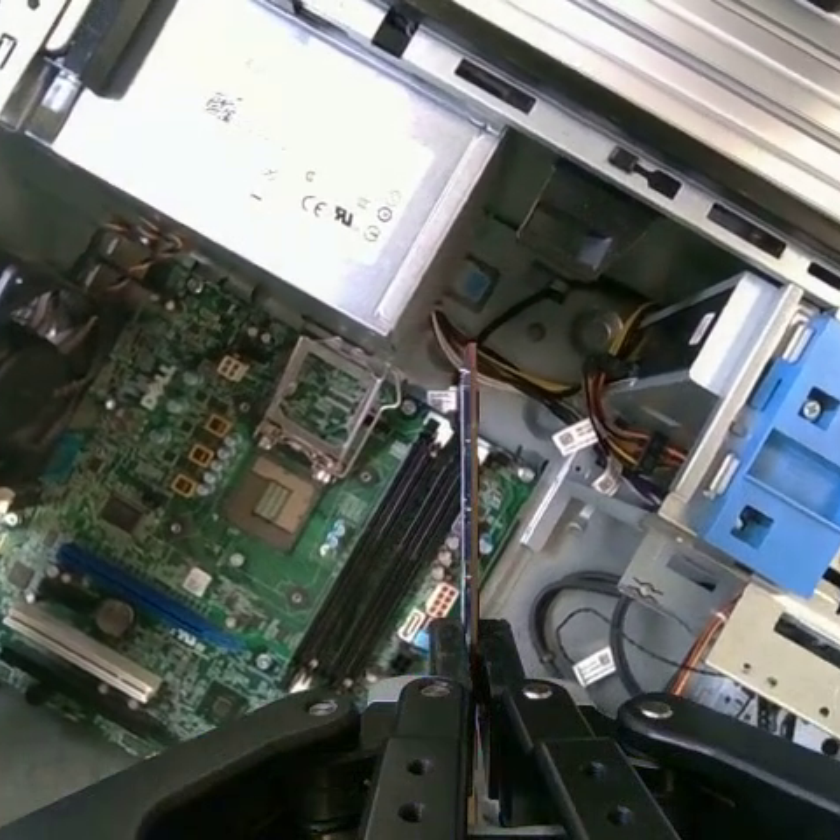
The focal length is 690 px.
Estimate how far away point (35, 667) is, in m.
0.36
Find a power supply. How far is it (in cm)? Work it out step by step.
Location: (284, 158)
Edges: (142, 66), (444, 236)
Size in the image = sqrt((444 - 142)^2 + (236 - 66)^2) = 347 px
True size: about 11.5 cm
Depth = focal length * true size / size in the image = 690 * 11.5 / 347 = 22.9 cm
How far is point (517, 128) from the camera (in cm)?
22.1
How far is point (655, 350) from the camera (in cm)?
28.3
